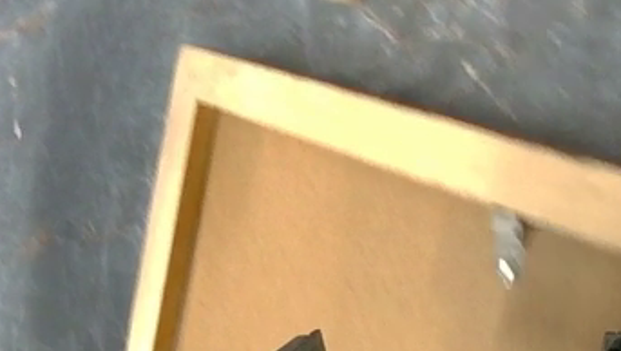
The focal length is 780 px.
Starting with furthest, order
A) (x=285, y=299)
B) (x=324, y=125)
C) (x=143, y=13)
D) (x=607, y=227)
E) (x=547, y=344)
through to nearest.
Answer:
(x=143, y=13) > (x=285, y=299) > (x=324, y=125) > (x=547, y=344) > (x=607, y=227)

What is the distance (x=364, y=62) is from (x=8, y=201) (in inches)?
9.45

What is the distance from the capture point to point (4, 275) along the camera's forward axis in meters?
0.405

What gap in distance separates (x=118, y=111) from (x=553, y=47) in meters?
0.198

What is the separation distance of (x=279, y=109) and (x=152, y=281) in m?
0.080

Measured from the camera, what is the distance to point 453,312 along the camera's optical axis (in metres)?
0.183

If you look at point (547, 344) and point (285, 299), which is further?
point (285, 299)

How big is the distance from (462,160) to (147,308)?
0.136 meters

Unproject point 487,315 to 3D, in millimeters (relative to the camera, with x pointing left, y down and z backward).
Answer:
(-41, 32, -175)

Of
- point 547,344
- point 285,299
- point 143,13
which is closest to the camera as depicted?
point 547,344

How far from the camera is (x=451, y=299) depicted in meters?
0.183

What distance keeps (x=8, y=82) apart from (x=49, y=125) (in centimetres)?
5.0

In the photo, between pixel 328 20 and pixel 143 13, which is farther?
pixel 143 13

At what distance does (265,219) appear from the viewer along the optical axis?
23.6cm

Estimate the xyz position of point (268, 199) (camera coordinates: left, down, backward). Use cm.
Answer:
(1.1, 0.8, -23.5)

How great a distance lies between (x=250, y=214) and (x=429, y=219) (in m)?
0.069

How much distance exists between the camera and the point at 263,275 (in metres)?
0.235

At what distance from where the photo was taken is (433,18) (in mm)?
207

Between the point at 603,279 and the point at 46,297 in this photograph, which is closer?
the point at 603,279

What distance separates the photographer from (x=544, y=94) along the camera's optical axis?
7.03 inches

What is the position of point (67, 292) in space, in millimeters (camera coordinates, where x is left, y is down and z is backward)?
(100, 50, -353)

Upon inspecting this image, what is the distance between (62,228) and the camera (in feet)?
1.181

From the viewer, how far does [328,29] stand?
239 millimetres
